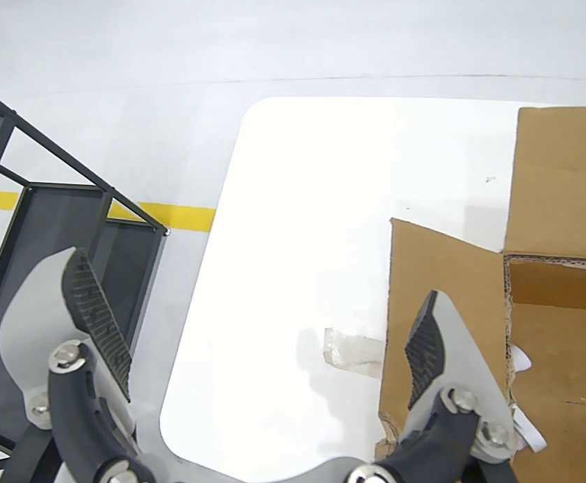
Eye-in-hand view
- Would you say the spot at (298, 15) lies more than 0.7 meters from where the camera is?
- Yes
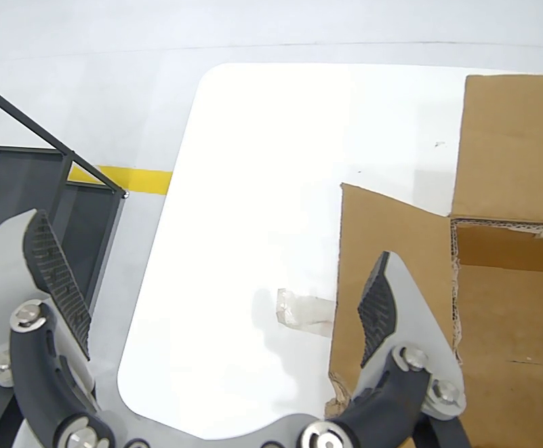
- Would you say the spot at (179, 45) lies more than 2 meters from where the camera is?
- No
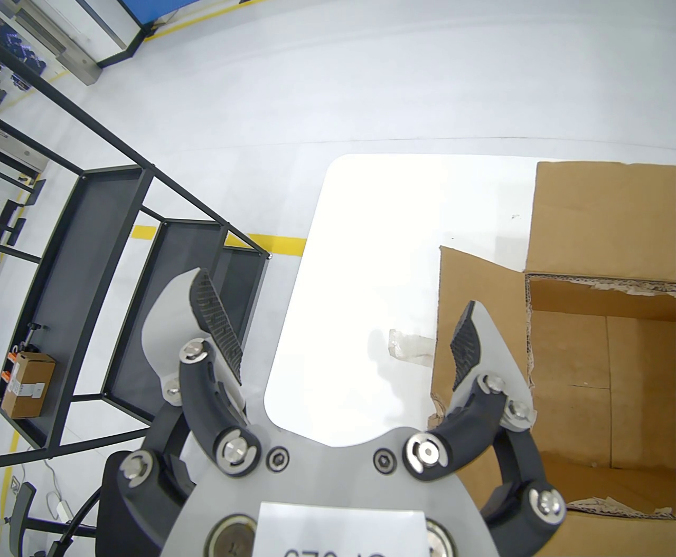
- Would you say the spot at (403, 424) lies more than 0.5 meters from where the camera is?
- No
